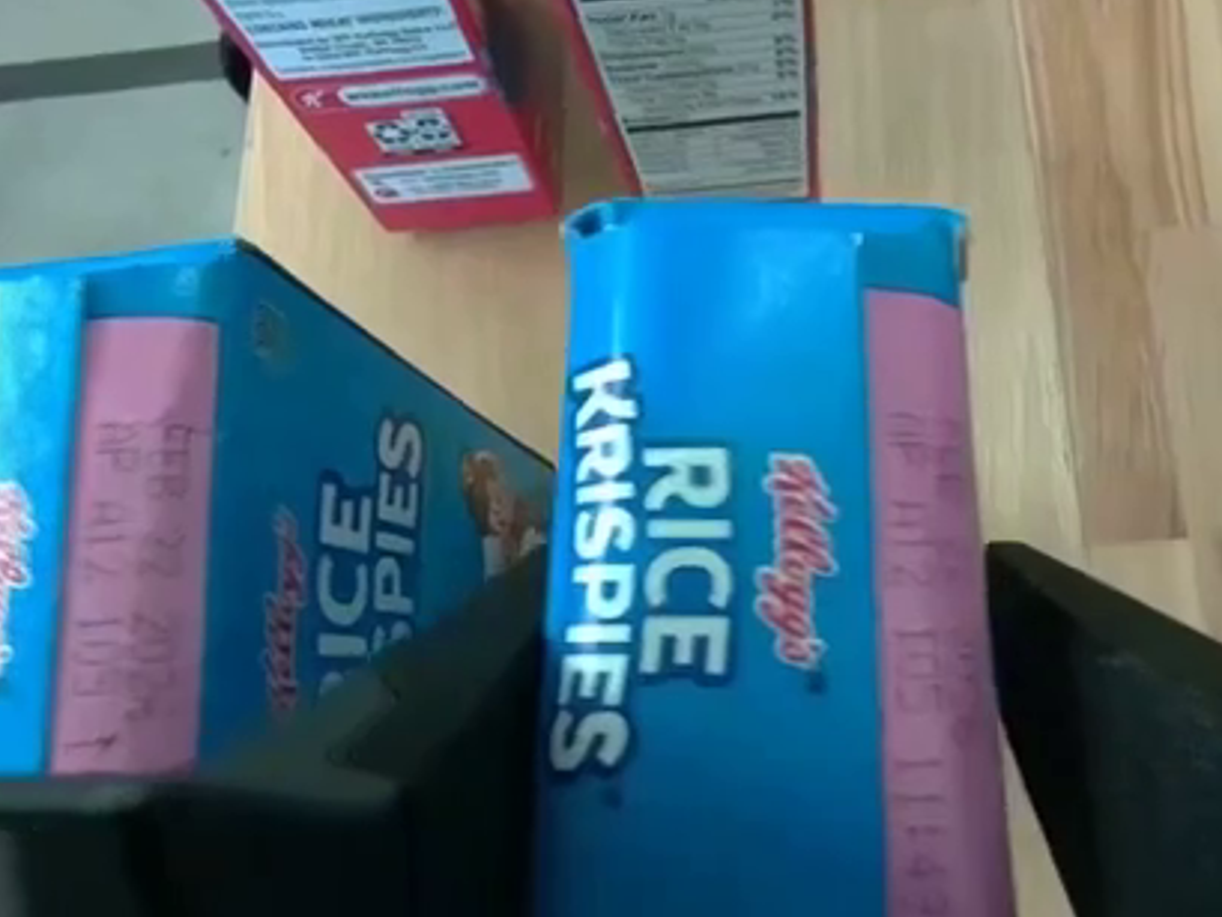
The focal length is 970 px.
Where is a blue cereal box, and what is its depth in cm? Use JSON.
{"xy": [772, 816], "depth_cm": 7.3}
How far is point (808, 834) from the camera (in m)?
0.073
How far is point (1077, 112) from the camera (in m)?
0.385
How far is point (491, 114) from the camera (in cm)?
18.9
